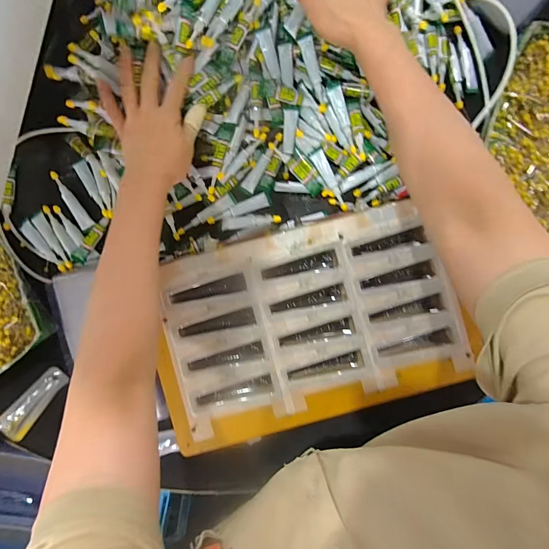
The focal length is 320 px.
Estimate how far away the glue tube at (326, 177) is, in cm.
39.7
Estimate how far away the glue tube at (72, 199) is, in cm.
39.8
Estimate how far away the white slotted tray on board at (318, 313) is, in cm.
37.8
